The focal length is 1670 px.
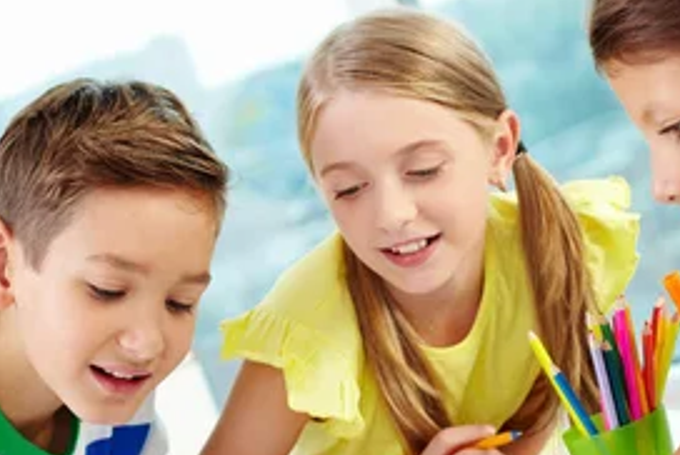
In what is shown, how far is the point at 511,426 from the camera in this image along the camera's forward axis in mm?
1602

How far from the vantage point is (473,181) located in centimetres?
153

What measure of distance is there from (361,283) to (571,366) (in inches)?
8.1

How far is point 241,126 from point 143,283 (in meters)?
2.24

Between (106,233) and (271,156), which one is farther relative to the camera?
(271,156)

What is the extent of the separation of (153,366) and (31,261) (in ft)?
0.44

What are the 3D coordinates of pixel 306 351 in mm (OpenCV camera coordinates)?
(-30, 110, 1486)

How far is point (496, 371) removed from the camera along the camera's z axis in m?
1.60

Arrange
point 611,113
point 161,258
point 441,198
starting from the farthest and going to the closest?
point 611,113 > point 441,198 > point 161,258

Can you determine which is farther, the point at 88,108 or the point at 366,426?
the point at 366,426

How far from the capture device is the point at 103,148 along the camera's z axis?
1.26 m

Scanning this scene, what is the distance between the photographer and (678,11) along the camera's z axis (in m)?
1.07

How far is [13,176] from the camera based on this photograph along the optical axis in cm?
132

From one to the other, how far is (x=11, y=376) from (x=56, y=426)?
0.09 meters

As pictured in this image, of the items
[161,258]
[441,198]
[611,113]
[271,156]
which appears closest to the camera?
[161,258]

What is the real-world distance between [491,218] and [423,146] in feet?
0.59

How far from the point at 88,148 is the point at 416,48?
0.39 m

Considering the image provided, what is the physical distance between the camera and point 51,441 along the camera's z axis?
1.40m

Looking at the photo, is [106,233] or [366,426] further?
[366,426]

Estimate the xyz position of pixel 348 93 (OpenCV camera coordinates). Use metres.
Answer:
(0.01, -0.12, 1.50)

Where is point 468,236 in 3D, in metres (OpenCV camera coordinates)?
(0.12, 0.01, 1.52)

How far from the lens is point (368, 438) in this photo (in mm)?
1558

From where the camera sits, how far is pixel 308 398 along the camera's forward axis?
1444 millimetres
